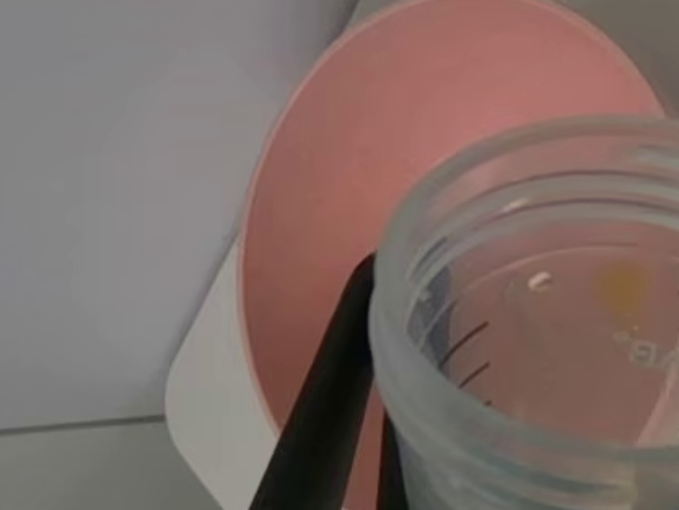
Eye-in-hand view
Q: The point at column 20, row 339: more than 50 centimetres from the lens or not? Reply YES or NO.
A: NO.
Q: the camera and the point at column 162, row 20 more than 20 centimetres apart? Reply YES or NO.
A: YES.
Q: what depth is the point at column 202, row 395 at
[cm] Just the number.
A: 45.4
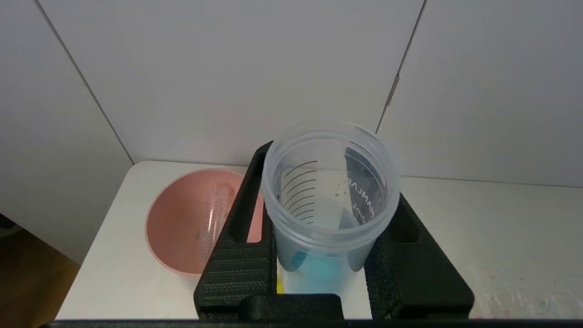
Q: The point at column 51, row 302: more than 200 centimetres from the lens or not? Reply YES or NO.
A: NO.
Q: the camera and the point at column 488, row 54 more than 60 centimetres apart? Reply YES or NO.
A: NO.
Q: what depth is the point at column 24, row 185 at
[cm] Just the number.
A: 59.3
